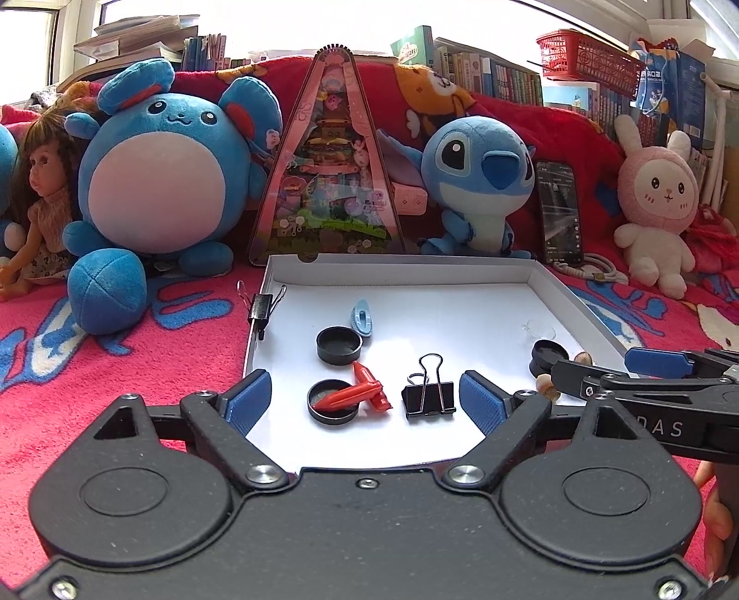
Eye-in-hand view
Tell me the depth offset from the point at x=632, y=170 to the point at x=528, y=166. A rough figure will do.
-6 centimeters

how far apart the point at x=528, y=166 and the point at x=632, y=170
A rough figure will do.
26 centimeters

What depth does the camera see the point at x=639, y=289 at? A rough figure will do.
40 centimeters

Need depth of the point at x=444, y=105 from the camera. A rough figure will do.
41 centimeters

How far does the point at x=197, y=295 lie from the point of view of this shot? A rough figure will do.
31 centimeters

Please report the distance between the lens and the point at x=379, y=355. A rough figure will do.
26 centimeters

